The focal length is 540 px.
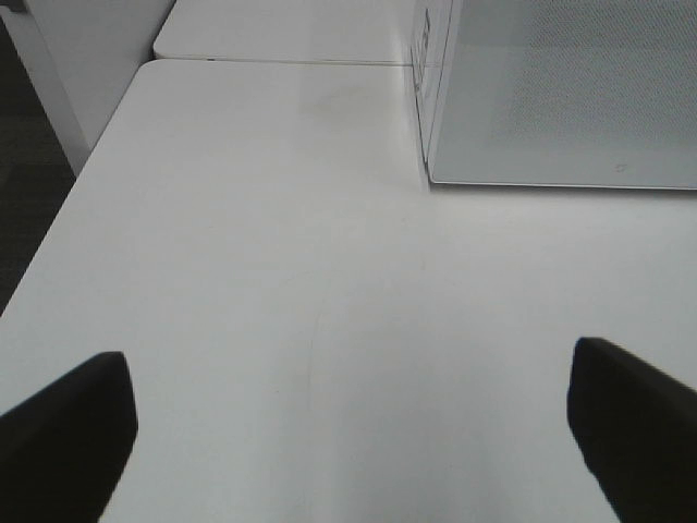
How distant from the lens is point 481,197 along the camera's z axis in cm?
53.3

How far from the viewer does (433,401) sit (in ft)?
1.271

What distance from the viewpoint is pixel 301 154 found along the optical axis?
0.576 metres

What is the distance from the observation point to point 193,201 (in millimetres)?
524

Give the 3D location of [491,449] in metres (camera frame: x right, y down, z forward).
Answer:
(0.098, 0.143, 0.365)

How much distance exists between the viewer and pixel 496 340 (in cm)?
42.3

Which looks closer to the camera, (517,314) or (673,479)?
(673,479)

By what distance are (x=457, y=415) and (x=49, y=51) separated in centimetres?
47.4

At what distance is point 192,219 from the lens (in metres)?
0.507

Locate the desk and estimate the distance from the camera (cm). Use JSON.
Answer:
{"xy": [273, 274], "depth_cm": 46.4}

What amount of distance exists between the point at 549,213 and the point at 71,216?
45.3cm

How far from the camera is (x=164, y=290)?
1.478ft

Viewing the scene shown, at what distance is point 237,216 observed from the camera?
0.512 meters

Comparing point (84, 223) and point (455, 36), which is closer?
point (455, 36)

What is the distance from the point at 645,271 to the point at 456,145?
19.6cm

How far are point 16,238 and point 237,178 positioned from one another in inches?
43.45

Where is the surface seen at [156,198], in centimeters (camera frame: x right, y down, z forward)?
(-18.5, -3.8, 52.6)
